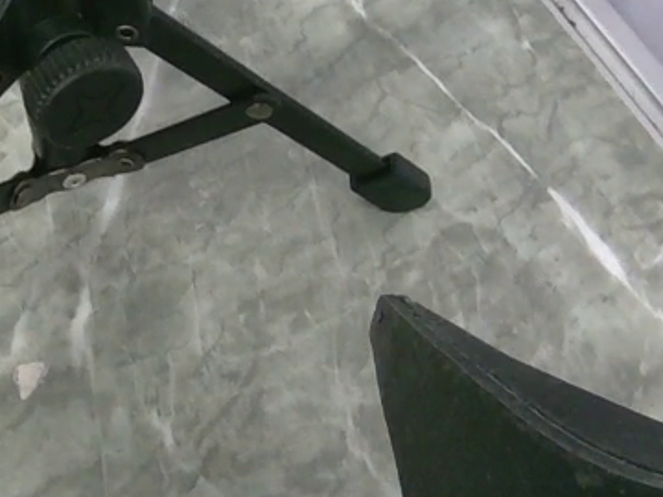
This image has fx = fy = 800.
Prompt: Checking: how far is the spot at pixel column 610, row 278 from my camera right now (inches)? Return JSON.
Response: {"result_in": 9}

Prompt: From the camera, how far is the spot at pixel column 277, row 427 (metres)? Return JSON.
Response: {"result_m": 0.20}

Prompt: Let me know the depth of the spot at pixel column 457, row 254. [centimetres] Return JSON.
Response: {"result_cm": 23}

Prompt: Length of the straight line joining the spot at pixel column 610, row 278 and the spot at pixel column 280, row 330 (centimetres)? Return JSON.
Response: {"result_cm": 9}

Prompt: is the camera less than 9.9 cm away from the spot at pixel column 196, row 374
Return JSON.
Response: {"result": false}

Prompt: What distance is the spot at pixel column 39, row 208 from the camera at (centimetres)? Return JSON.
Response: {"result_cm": 21}

